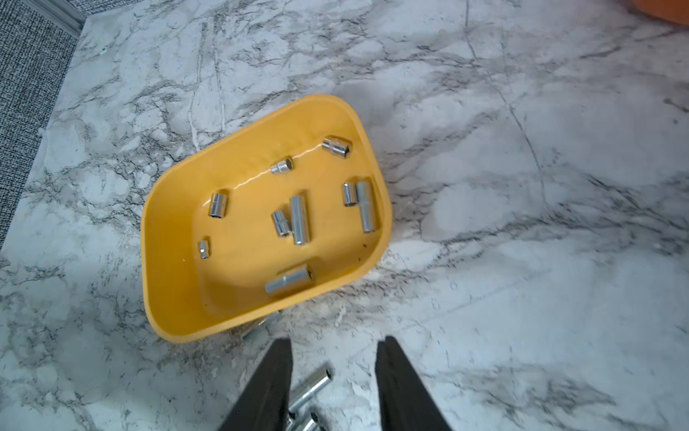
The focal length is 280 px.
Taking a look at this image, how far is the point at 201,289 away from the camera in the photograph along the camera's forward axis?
0.311 metres

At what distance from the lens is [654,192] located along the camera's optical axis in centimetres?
22.5

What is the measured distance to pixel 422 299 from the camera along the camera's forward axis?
0.254 m

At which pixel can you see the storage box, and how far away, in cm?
(154, 258), 27.5 cm

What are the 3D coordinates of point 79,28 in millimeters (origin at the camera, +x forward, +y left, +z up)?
(530, 547, 359)

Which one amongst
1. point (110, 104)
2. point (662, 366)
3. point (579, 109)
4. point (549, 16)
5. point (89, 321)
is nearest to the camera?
point (662, 366)

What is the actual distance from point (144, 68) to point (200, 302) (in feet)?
1.281

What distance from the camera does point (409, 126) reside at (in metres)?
0.290

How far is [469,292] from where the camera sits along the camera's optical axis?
0.805 feet

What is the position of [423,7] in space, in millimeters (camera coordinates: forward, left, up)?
(316, -93, 229)

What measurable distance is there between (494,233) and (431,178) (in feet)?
0.236

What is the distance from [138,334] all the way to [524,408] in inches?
15.74

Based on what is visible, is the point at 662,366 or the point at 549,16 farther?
the point at 549,16

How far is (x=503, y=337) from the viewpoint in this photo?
9.18 inches

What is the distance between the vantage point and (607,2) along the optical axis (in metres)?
0.262

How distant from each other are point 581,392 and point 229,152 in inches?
13.85

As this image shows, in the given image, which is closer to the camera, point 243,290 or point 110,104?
point 243,290

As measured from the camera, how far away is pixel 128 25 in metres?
0.485
